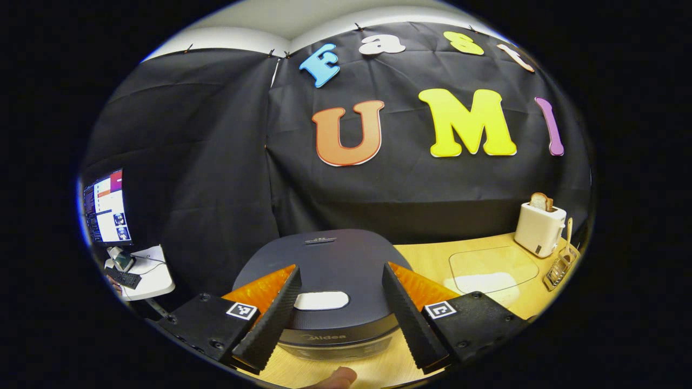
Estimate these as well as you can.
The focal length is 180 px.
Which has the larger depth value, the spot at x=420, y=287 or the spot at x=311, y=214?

The spot at x=311, y=214.

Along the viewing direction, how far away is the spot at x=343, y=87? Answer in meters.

0.605 m.

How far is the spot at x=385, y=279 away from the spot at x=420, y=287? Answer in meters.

0.043 m.

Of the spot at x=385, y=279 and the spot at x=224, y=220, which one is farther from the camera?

The spot at x=224, y=220.

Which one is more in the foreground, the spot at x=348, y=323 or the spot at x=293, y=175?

The spot at x=348, y=323.

